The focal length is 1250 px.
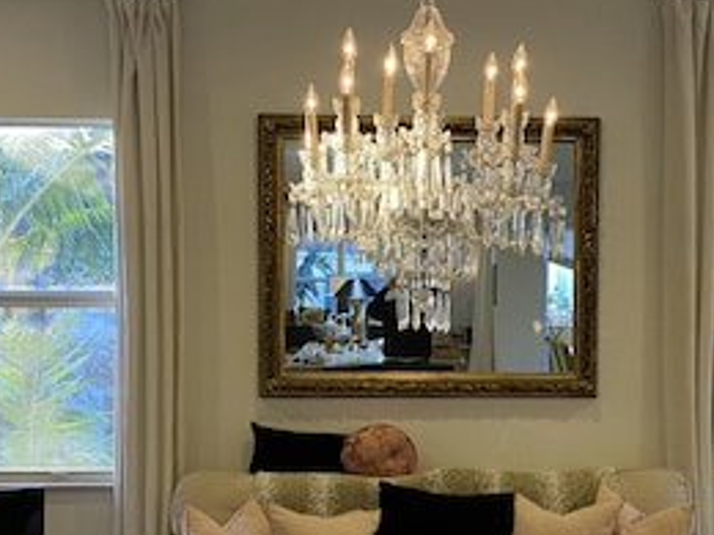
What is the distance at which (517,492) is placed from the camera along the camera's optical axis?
15.5 feet

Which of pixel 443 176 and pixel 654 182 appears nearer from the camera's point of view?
pixel 443 176

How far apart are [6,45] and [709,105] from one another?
285 cm

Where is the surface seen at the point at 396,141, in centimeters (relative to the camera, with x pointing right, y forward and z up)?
(10, 294, 29)

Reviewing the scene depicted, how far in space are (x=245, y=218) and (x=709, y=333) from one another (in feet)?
6.36

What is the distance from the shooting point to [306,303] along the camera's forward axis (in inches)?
203

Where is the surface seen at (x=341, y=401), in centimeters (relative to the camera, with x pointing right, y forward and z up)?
(-6, 516, -56)

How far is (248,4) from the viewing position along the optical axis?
5.20 m

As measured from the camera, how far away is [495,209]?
2990 millimetres

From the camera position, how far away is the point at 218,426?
5.18 metres

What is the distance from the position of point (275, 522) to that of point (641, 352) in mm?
1682

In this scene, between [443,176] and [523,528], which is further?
[523,528]

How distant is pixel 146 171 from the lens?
5.04 m

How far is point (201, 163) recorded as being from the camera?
5.20m

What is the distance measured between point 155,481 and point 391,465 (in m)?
0.94

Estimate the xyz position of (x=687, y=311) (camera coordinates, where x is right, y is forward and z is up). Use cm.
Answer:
(133, 494, -18)

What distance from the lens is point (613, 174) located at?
512 cm

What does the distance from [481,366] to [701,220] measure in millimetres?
1068

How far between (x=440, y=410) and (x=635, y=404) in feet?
2.65

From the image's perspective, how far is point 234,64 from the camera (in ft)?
17.1
